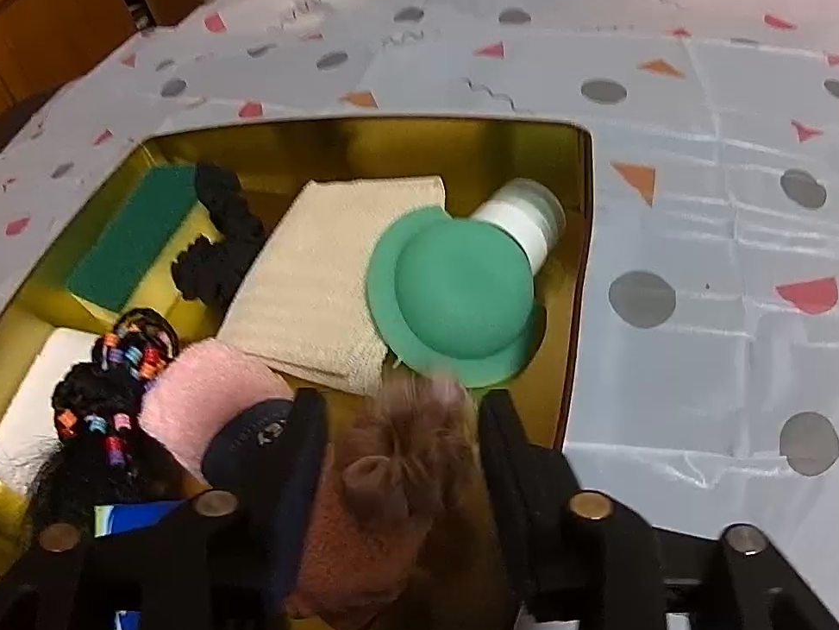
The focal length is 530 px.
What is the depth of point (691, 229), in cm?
23.4
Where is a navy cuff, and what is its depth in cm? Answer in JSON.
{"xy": [251, 435], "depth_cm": 16.2}
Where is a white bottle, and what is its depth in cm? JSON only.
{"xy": [523, 221], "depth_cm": 20.5}
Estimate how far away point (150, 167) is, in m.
0.312
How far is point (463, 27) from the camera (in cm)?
43.2
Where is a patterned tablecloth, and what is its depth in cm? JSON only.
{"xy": [792, 198], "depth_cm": 23.1}
